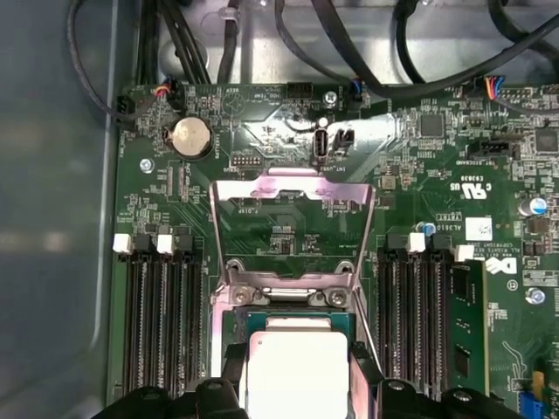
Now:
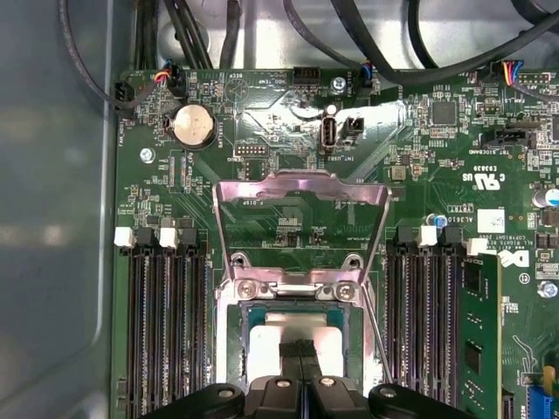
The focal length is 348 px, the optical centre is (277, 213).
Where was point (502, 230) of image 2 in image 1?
[490, 238]
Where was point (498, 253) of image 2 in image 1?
[486, 260]
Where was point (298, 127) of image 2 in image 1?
[291, 138]
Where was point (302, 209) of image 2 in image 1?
[296, 217]
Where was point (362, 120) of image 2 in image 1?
[352, 131]
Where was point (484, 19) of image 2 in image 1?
[468, 38]
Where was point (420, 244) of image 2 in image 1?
[409, 251]
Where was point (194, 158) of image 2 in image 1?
[191, 168]
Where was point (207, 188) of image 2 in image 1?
[204, 197]
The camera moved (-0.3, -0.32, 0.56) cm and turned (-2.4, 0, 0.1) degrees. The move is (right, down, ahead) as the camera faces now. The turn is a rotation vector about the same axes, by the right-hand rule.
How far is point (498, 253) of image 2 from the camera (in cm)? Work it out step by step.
Match in image 1: (486, 260)
Lens distortion: small
Without the rotation = (486, 260) rotated by (2.4, 0, -0.1) degrees = (485, 245)
Disparity in x = 485 - 498 = -13 px
Pixels from centre = 485 - 277 = 208 px
Depth = (focal length · move right - pixels from centre · move ahead) / disparity = (348 · (-0.3) - 208 · 0.56) / (-13) = (-104.4 - 116.48) / (-13) = -220.88 / (-13) = 17.0 cm
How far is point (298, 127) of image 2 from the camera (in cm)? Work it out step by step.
Match in image 1: (291, 138)
Lens distortion: small
Without the rotation = (291, 138) rotated by (2.4, 0, -0.1) degrees = (291, 123)
Disparity in x = 291 - 298 = -7 px, too small to triangulate
Estimated depth ≈ 17.1 cm
